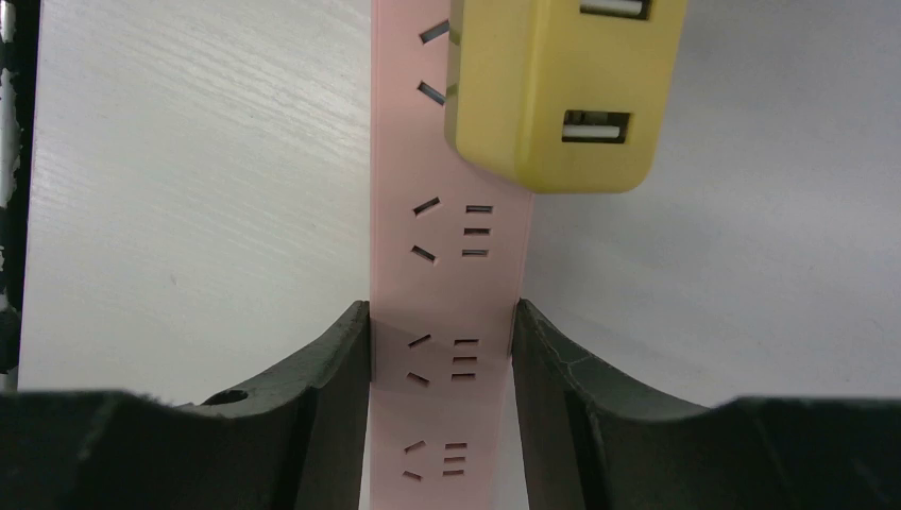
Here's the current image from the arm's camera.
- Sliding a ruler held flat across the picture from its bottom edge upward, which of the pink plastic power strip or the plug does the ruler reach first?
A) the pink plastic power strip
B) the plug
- A
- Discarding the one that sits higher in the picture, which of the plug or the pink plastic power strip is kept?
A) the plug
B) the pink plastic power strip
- B
